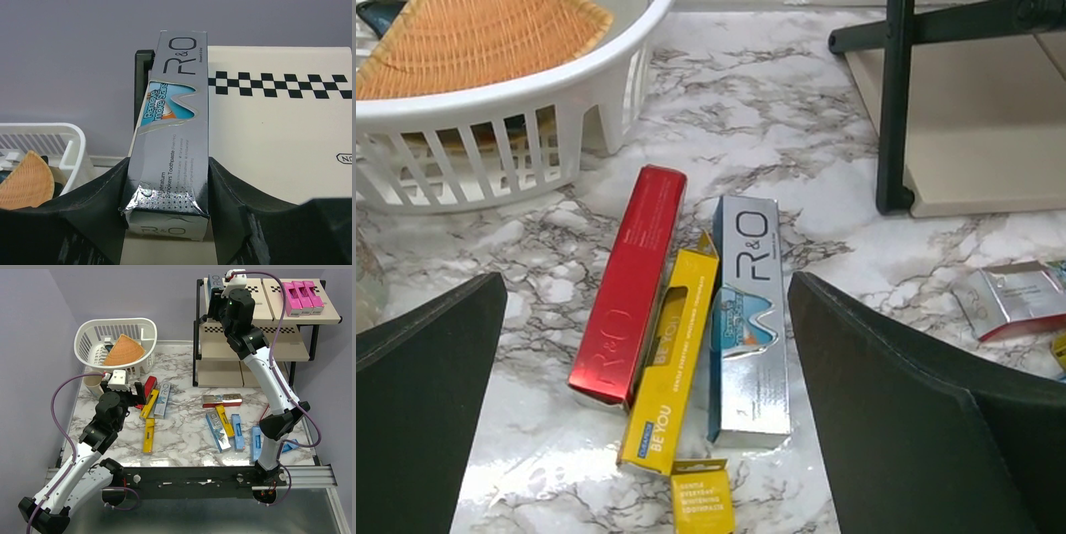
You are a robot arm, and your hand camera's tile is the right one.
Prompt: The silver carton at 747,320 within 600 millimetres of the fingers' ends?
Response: Yes.

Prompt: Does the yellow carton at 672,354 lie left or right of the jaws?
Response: right

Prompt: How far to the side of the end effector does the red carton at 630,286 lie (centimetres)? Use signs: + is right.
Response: -2

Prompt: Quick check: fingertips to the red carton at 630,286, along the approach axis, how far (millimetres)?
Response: 125

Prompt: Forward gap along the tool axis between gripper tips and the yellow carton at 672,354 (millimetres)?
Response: 80

